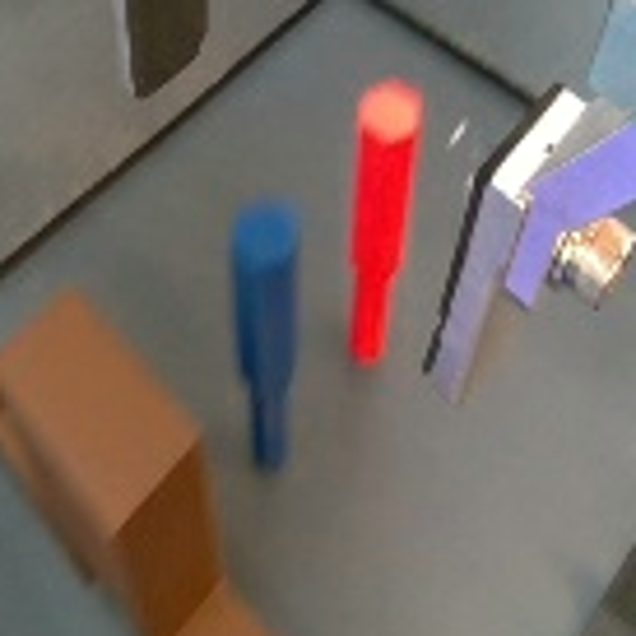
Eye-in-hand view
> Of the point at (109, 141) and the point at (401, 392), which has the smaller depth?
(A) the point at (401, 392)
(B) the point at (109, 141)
(A) the point at (401, 392)
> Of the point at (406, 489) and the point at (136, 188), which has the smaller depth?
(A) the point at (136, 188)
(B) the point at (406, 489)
(B) the point at (406, 489)
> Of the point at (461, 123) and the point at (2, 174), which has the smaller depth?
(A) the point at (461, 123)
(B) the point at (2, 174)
(B) the point at (2, 174)
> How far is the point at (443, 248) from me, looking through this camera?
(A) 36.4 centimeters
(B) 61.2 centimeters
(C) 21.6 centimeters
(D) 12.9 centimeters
(A) 36.4 centimeters
